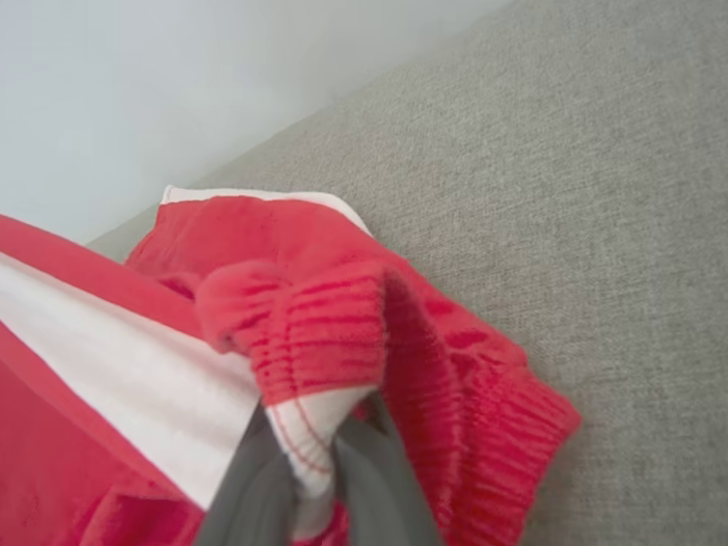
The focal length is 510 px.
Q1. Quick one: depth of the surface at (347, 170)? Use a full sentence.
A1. Along the camera's viewing axis, the surface at (347, 170) is 24.9 cm out.

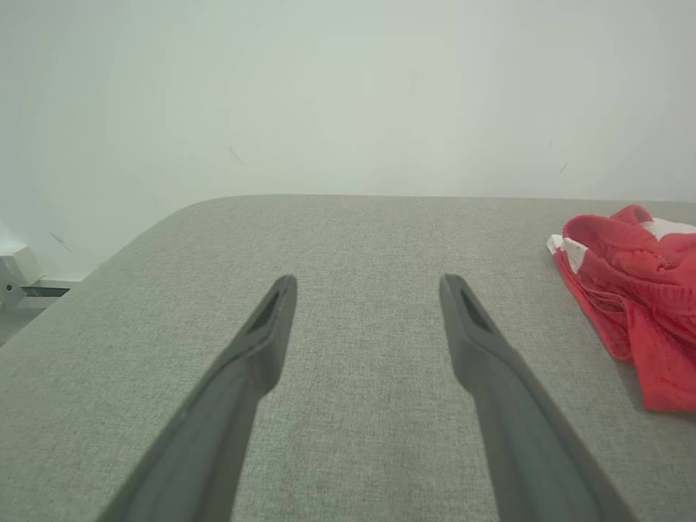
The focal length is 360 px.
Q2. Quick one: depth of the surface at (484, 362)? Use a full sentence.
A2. Along the camera's viewing axis, the surface at (484, 362) is 7.7 cm out.

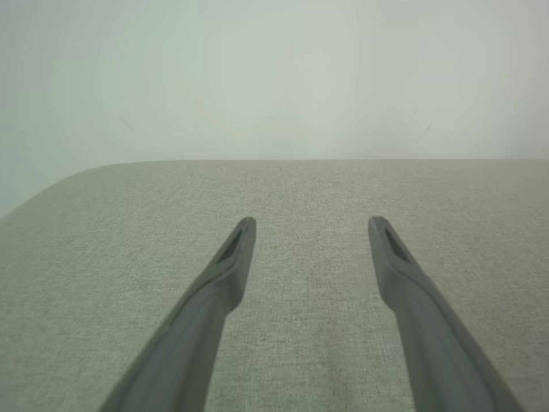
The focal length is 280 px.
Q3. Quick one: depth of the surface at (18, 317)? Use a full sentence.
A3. Along the camera's viewing axis, the surface at (18, 317) is 20.9 cm out.

